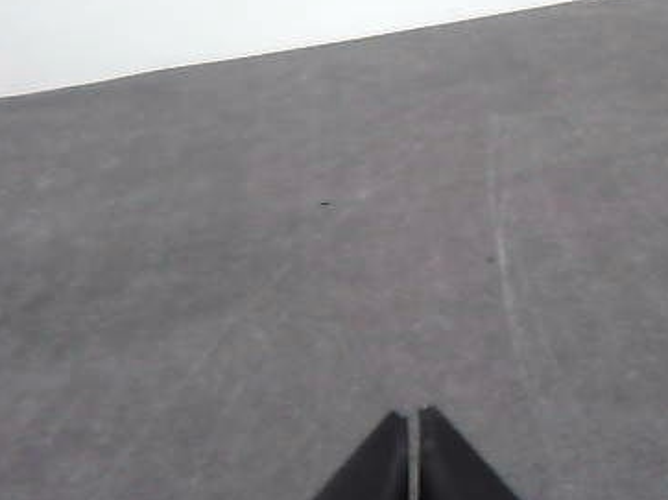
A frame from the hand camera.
- please estimate depth for the spot at 179,364
(Unit: centimetres) Tell me briefly.
- Approximately 35.9 centimetres.
- Find the real distance, not the image one, between the spot at 552,216 and the spot at 584,56. (Unit: centimetres) Tell me briefly.
- Best guess: 23.3 centimetres.
- Please tell me the depth of the spot at 584,56 as seen from the camera. (Unit: centimetres) Tell me briefly.
- Roughly 59.2 centimetres from the viewpoint.
- Measure how far the spot at 179,364 and the spot at 572,253 are from each other. (Unit: centimetres) Tell me briefly.
- 18.2 centimetres
- What is the distance between the camera and the spot at 572,253 (centimetres)? Tell me briefly.
- I'd say 37.8 centimetres.
- distance camera the spot at 552,216
(Unit: centimetres) Tell me briefly.
- Depth: 40.9 centimetres.
- Need the closer of the spot at 327,373 and the spot at 24,32 to the camera. Tell me briefly.
- That would be the spot at 327,373.
